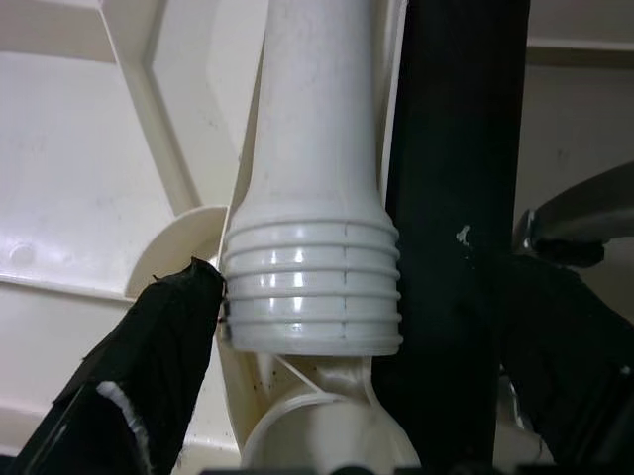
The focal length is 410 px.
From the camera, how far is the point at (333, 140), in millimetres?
115mm.
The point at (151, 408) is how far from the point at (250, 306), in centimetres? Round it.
4cm.
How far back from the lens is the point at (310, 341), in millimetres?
92mm.
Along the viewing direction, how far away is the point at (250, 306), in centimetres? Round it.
10cm.
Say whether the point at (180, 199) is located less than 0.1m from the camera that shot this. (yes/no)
No.
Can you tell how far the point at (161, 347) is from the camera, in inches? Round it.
3in.
